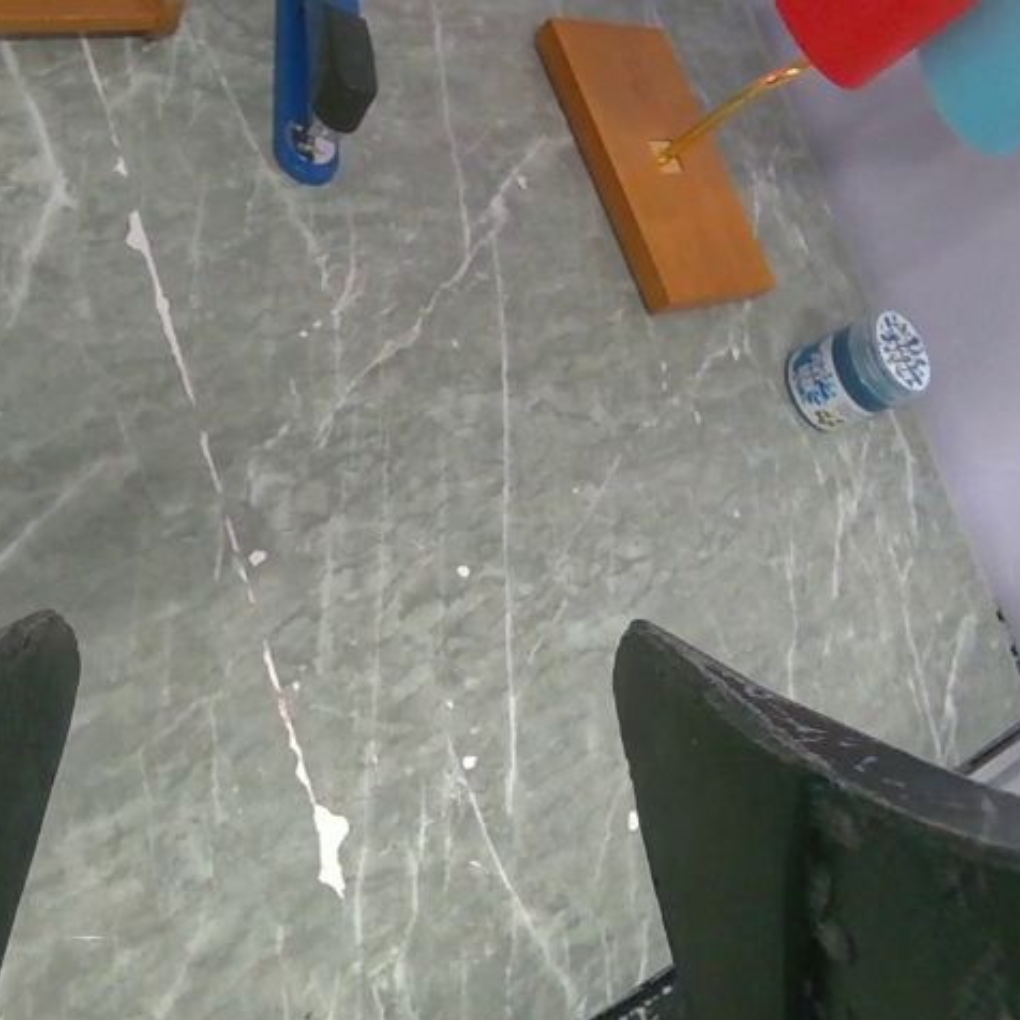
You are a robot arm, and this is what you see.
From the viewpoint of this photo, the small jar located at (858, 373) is 0.62 meters away.
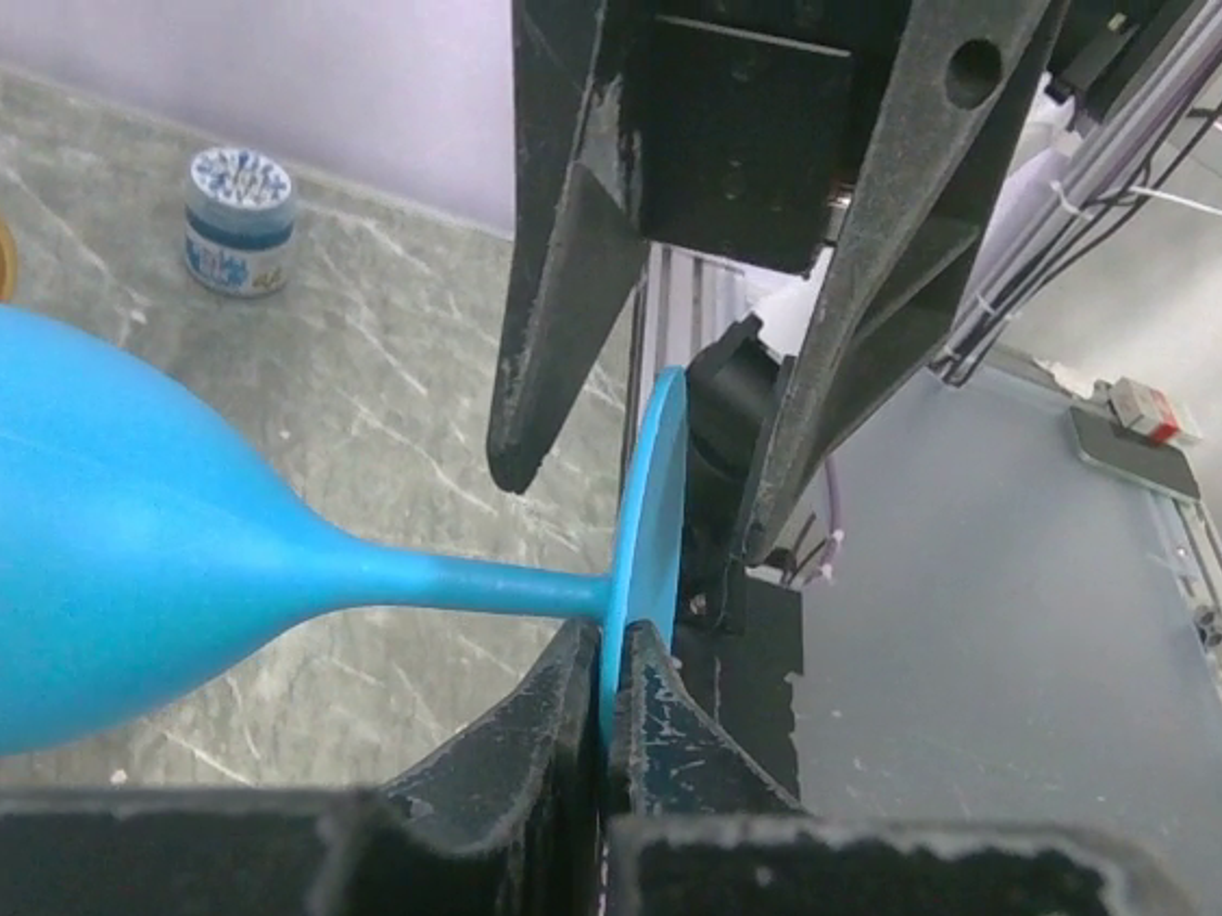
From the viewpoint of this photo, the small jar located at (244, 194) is 0.57 meters away.
